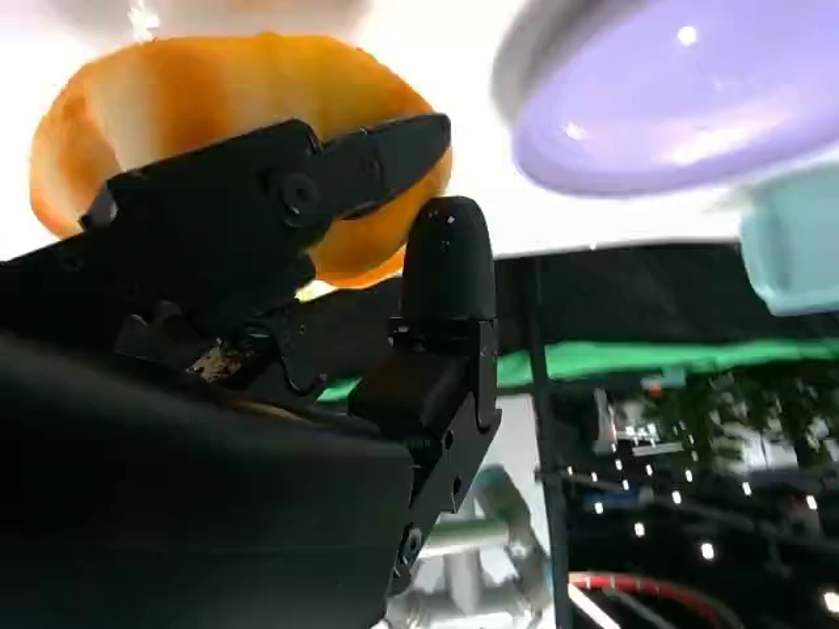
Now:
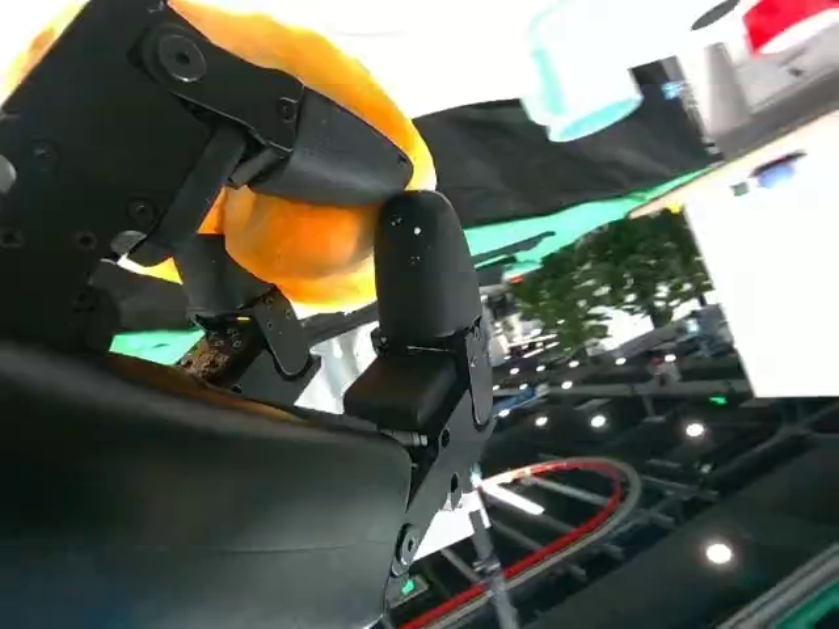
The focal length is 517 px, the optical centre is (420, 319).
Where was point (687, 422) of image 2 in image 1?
[826, 590]
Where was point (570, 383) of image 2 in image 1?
[681, 496]
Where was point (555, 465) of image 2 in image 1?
[645, 585]
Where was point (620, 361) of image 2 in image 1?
[748, 489]
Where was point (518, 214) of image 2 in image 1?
[683, 338]
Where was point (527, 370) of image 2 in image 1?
[633, 468]
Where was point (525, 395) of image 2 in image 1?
[624, 494]
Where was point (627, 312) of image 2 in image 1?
[767, 438]
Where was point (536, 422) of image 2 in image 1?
[634, 530]
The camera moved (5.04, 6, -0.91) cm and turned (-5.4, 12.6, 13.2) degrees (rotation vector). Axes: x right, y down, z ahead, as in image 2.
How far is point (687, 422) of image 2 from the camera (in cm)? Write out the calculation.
In image 1: (826, 590)
Lens distortion: small
With the camera's turn undone = (826, 590) rotated by (5.4, -12.6, -13.2) degrees = (694, 429)
Parallax in x = 694 - 687 = 7 px, too small to triangulate
Depth by eye ≈ 506.3 cm
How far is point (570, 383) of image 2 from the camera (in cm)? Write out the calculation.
In image 1: (681, 496)
Lens distortion: small
With the camera's turn undone = (681, 496) rotated by (5.4, -12.6, -13.2) degrees = (571, 386)
Parallax in y = 386 - 383 = 3 px, too small to triangulate
Depth by eye ≈ 591.7 cm
